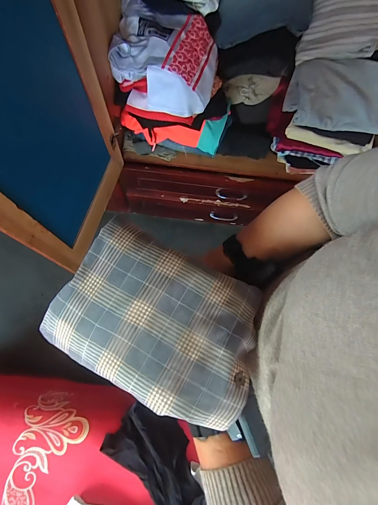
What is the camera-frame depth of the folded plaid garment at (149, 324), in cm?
31.7
